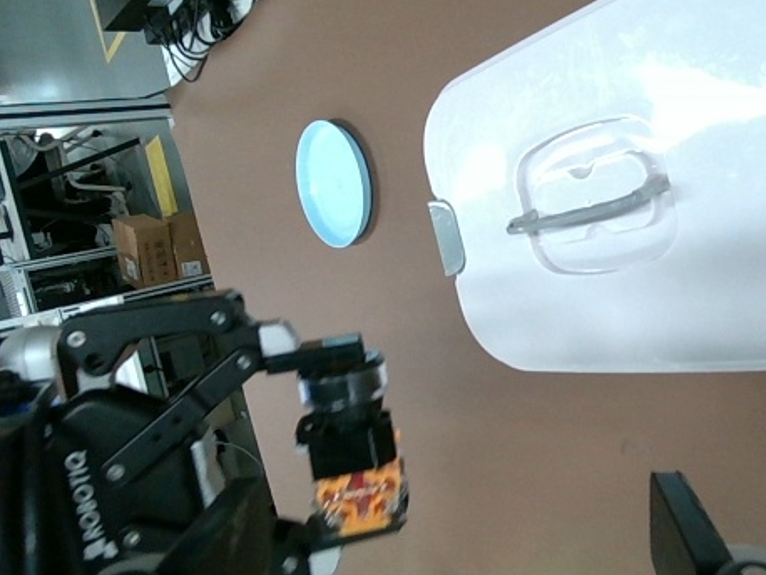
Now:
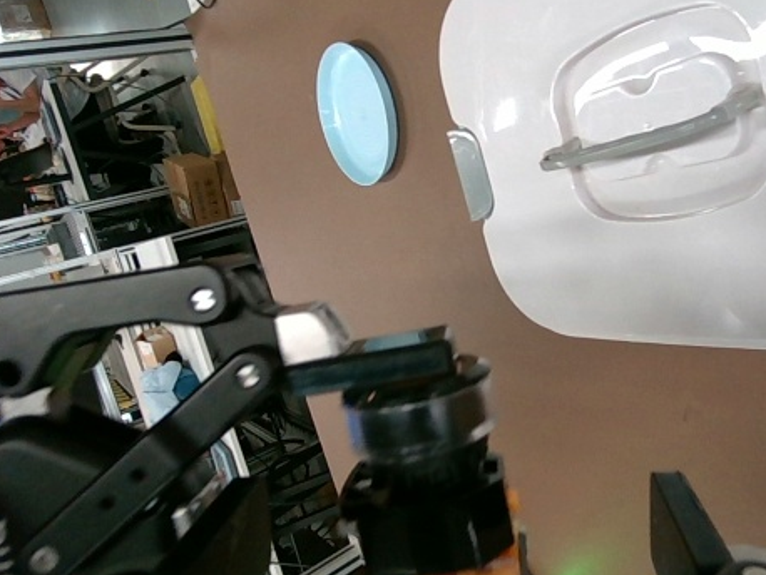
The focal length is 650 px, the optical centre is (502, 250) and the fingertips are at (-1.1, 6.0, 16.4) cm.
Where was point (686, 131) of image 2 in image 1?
[615, 207]
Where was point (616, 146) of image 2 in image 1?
[564, 217]
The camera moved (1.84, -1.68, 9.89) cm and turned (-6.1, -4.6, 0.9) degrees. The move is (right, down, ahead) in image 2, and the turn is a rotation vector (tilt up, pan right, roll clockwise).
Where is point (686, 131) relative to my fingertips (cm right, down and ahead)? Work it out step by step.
Match in image 1: (615, 207)
Lens distortion: small
With the camera's turn undone = (615, 207) rotated by (6.1, 4.6, -0.9) degrees = (670, 133)
Shift in x = 670 − 686 = -16 px
Pixels from centre = 670 − 502 = 168 px
Depth = (focal length × move right − pixels from centre × move ahead) ÷ shift = (650 × 1.84 − 168 × 9.89) ÷ (-16) = (1196 − 1661.52) ÷ (-16) = -465.52 ÷ (-16) = 29.1 cm
Right of the camera = (x − centre x) × depth ÷ focal length = (686 − 502) × 29.1 ÷ 650 = 8.2 cm
Down from the camera = (y − centre y) × depth ÷ focal length = (131 − 250) × 29.1 ÷ 650 = -5.3 cm
From the fingertips = (right, down, depth) − fingertips = (8.2, -5.3, 29.1) − (-1.1, 6.0, 16.4) = (9.3, -11.3, 12.7) cm
Between the fingers? no
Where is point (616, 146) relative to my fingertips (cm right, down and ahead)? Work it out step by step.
Match in image 1: (564, 217)
Lens distortion: small
With the camera's turn undone = (564, 217) rotated by (6.1, 4.6, -0.9) degrees = (617, 145)
Shift in x = 617 − 616 = 1 px, too small to triangulate
Estimated depth ≈ 30.0 cm
Right of the camera = (x − centre x) × depth ÷ focal length = (616 − 502) × 30.0 ÷ 650 = 5.3 cm
Down from the camera = (y − centre y) × depth ÷ focal length = (146 − 250) × 30.0 ÷ 650 = -4.8 cm
From the fingertips = (right, down, depth) − fingertips = (5.3, -4.8, 30.0) − (-1.1, 6.0, 16.4) = (6.4, -10.8, 13.6) cm
Between the fingers? no
